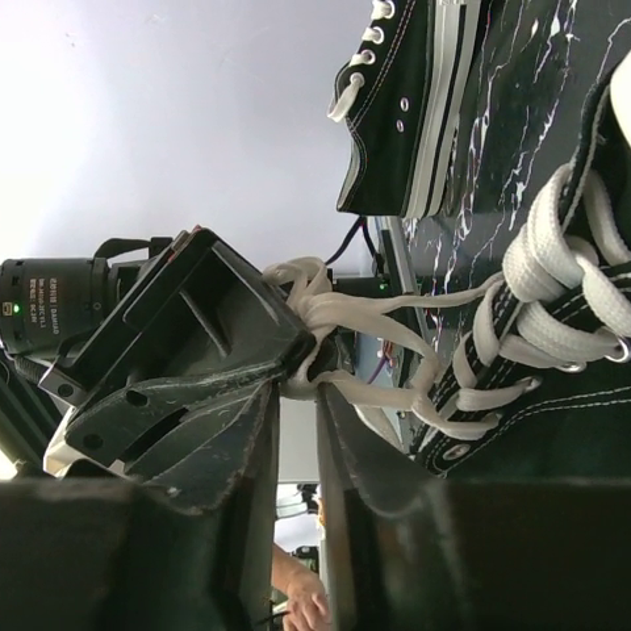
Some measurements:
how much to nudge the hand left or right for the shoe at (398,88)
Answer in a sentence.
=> Lining my fingers up with the shoe at (398,88) takes a sideways move of 6.6cm right.
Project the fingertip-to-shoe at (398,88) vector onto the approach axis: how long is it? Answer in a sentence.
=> Only counting the approach direction, the shoe at (398,88) is forward of the fingertip plane by 24.9cm.
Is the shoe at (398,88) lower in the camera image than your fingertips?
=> No.
